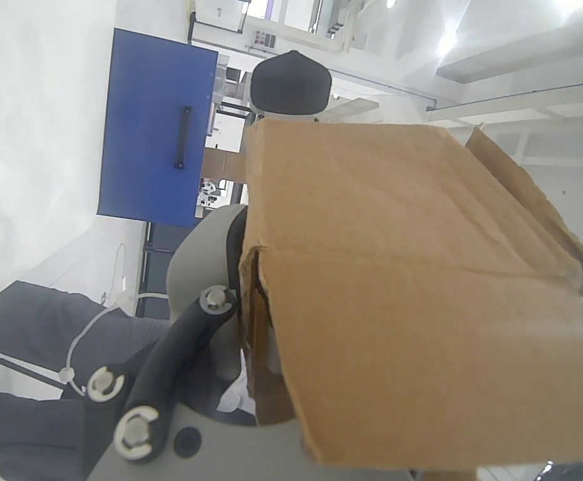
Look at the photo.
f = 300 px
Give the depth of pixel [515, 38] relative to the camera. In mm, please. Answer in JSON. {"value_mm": 4492}
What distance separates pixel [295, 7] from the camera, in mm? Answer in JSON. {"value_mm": 5867}
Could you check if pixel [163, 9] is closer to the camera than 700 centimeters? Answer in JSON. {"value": true}
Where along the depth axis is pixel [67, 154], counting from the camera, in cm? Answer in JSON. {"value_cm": 38.4}
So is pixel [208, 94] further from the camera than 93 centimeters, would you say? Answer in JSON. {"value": false}
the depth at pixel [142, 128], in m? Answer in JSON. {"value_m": 0.605}
